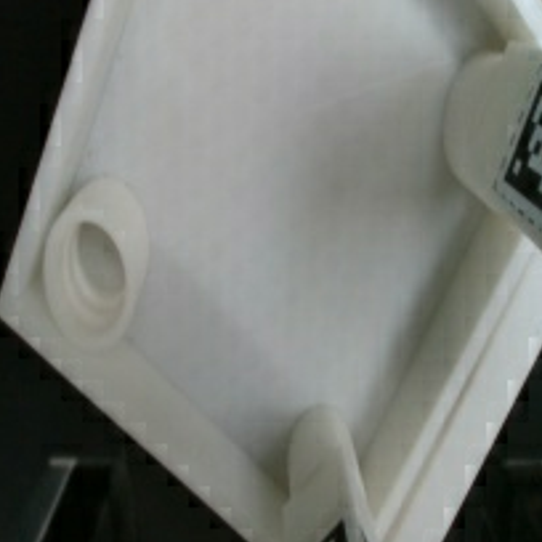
point [11, 360] distance from lens	191 millimetres
point [452, 197] distance from lens	186 millimetres
point [243, 378] camera range	199 millimetres
point [102, 274] depth (from camera)	183 millimetres
point [389, 96] distance from viewpoint	176 millimetres
point [317, 259] camera distance	189 millimetres
